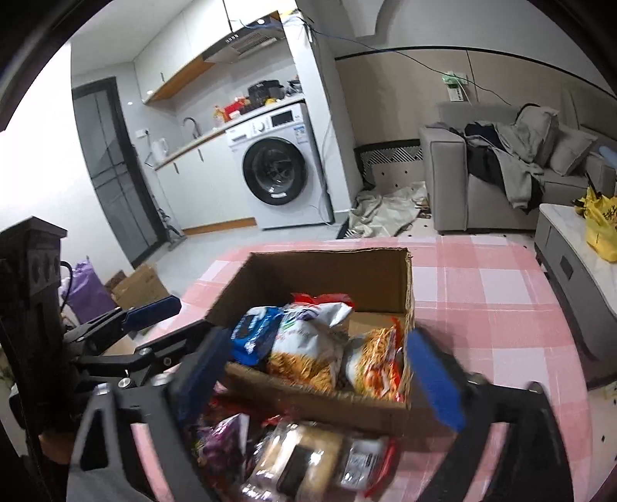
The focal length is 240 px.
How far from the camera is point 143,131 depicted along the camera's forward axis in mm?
2083

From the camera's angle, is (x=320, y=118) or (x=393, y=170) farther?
(x=393, y=170)

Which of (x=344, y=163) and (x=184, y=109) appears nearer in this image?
(x=344, y=163)

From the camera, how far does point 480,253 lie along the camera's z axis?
377mm

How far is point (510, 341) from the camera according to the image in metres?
0.22

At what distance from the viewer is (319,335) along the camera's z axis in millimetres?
194

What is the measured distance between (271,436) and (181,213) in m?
3.22

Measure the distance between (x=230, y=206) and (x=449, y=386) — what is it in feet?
8.62

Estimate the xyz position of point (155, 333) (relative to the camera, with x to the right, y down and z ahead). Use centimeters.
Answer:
(-36.5, 14.9, 41.9)

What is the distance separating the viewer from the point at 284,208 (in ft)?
7.02

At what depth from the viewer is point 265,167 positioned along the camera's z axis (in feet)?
6.52

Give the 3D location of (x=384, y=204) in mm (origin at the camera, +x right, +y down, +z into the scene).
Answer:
(598, -568, 2066)

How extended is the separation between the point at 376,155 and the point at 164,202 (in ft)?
8.99

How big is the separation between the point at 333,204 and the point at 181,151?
6.141 ft

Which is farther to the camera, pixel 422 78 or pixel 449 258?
pixel 422 78

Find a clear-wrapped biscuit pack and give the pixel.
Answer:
(305, 456)

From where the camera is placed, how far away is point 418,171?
219.5 centimetres

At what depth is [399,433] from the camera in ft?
0.56
